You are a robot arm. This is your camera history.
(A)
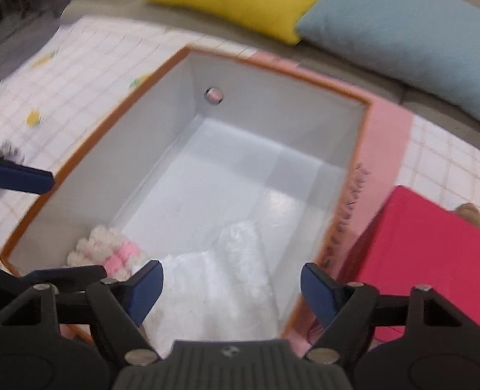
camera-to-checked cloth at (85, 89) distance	18 inches
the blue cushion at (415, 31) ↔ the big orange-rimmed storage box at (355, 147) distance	13 inches
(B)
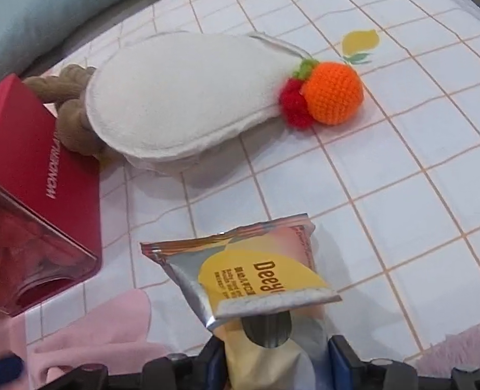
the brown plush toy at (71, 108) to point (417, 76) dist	10 inches
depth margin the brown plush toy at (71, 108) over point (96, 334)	2 inches
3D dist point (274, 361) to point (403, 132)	7 inches
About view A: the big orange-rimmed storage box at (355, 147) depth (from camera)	10 inches
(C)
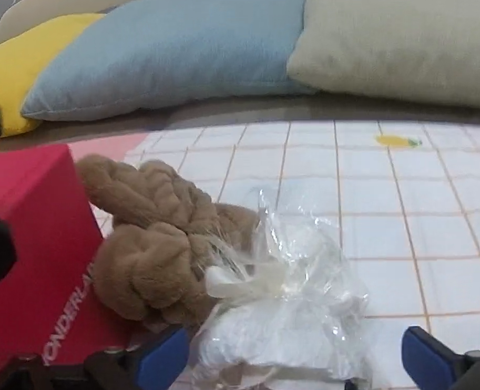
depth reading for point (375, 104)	17 inches
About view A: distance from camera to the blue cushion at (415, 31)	15 inches
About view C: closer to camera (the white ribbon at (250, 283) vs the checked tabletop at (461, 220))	the white ribbon
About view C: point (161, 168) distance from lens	10 inches
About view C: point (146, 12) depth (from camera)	23 inches
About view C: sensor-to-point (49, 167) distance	6 inches
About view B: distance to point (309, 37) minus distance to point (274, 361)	8 inches
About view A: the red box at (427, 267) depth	7 inches
